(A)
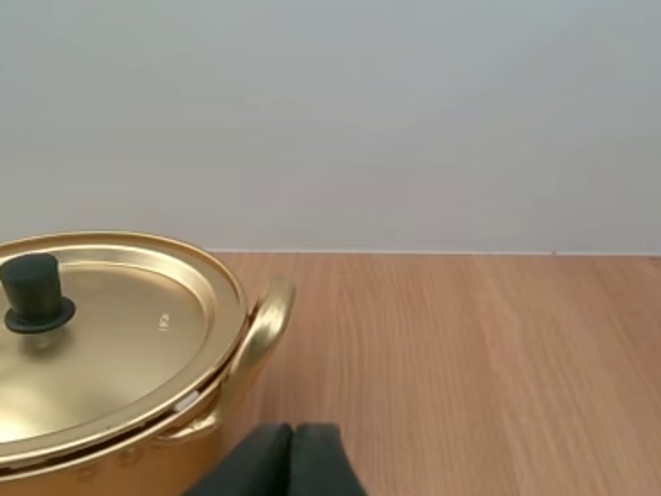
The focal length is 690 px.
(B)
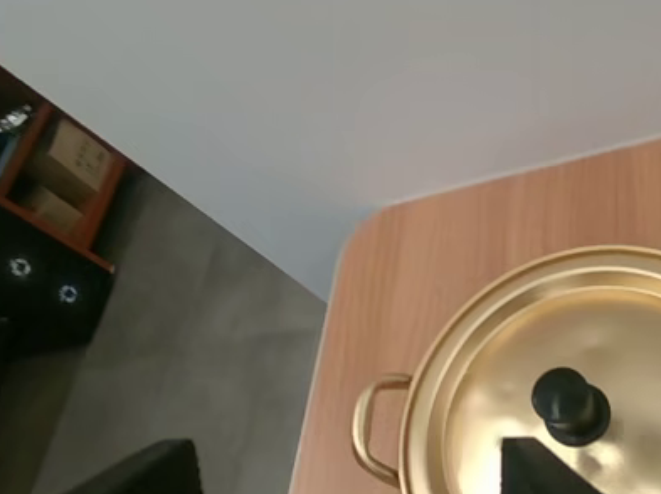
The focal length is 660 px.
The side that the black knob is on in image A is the left.
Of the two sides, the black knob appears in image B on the right.
